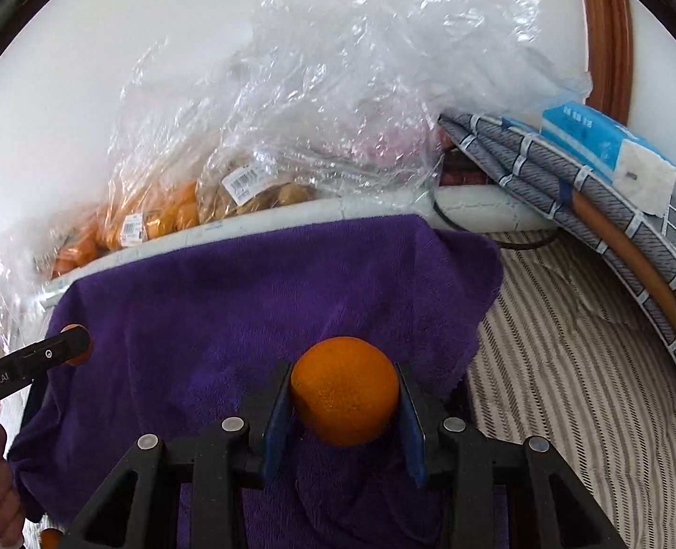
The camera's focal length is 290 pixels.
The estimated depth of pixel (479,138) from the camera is 17.7 centimeters.
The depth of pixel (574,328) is 13.0 centimeters.
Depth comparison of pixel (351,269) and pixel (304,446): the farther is pixel (351,269).
